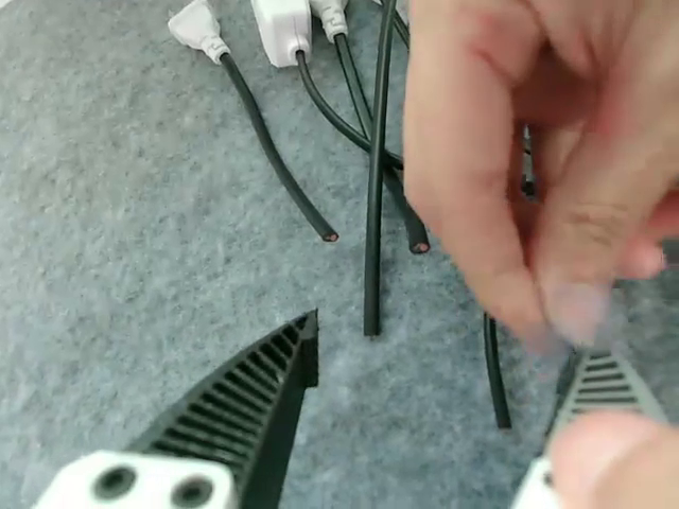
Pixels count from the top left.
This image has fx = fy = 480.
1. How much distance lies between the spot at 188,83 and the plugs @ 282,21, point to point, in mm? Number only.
46
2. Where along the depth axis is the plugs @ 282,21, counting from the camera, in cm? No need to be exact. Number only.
19
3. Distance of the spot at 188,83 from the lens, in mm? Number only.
197
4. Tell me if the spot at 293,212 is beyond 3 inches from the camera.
yes
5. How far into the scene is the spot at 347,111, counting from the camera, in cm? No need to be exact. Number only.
17
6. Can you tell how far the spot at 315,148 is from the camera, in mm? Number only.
167
